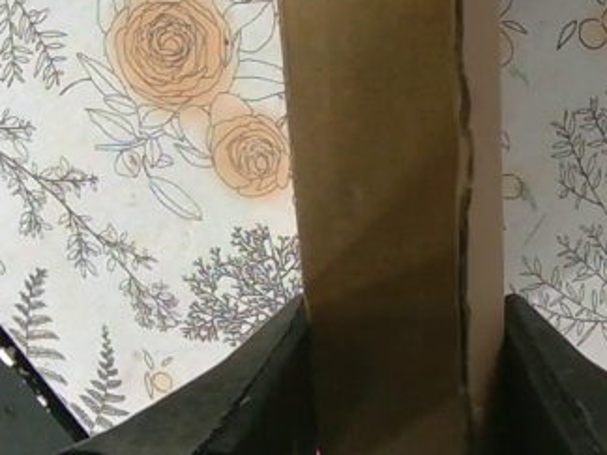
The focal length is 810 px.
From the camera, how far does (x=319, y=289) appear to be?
0.122 meters

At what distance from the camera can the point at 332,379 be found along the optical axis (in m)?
0.126

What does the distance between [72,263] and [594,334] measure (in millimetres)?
177

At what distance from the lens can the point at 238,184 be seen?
0.266m

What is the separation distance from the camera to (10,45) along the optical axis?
26.9cm

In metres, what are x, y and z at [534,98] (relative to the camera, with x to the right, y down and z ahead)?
(0.069, -0.039, 0.235)

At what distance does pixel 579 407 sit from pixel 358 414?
46 mm

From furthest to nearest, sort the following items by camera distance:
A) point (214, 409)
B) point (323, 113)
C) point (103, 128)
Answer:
point (103, 128) > point (323, 113) > point (214, 409)

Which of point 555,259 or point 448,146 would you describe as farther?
point 555,259

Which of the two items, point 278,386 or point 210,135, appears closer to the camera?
point 278,386

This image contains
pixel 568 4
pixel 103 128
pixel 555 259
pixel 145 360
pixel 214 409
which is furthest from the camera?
pixel 145 360

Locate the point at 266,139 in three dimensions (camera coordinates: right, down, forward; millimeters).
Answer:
(-11, -28, 259)

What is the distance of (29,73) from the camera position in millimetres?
271

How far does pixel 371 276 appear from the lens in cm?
11.9

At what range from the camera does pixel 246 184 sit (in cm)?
26.5

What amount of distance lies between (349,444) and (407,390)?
1.4cm

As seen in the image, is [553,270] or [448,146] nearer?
[448,146]

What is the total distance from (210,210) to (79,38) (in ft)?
0.221

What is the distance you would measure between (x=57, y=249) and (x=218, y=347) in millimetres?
64

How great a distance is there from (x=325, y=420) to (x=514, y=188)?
0.453ft

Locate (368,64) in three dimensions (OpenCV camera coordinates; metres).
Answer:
(0.009, -0.022, 0.109)

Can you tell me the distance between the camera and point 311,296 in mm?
123

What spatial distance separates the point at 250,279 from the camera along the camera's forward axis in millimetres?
275
